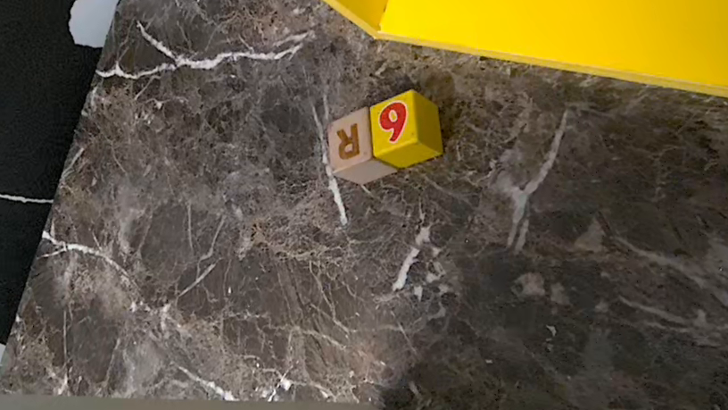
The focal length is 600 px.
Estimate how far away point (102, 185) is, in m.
0.557
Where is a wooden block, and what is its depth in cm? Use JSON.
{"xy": [402, 121], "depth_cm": 32.6}
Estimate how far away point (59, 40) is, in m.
0.598
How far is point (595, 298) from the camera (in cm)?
27.7
